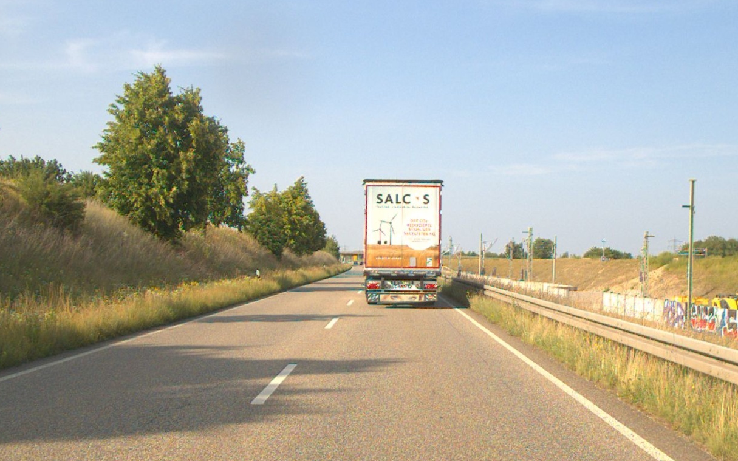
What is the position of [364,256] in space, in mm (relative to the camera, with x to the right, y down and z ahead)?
(-139, 770, 31420)

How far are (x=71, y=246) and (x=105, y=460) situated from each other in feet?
78.1

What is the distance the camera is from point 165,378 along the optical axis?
43.1 ft

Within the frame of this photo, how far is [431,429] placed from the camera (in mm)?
9077

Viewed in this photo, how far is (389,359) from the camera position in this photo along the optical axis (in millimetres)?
15504

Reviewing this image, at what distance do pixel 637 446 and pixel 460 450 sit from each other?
1.57 metres

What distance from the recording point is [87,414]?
398 inches

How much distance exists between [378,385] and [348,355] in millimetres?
3874

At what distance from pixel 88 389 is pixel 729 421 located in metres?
7.61

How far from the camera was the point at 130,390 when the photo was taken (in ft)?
39.3

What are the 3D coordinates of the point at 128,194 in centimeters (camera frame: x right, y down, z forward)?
(-1132, -160, 4702)

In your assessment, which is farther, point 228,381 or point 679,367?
point 228,381

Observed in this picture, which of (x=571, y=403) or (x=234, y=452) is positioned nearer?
(x=234, y=452)

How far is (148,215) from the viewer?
47417 millimetres

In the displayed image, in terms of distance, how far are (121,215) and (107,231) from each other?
25.0ft

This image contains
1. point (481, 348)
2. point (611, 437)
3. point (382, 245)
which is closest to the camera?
point (611, 437)

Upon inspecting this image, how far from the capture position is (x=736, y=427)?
27.1ft

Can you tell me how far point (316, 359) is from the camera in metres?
15.5

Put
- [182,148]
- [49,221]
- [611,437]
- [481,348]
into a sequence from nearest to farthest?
1. [611,437]
2. [481,348]
3. [49,221]
4. [182,148]

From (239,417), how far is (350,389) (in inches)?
95.5

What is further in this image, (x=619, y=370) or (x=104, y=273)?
(x=104, y=273)

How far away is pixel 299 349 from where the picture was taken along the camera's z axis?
17.4 meters

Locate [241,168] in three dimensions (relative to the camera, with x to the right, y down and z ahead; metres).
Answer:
(-7.97, -3.68, 62.23)
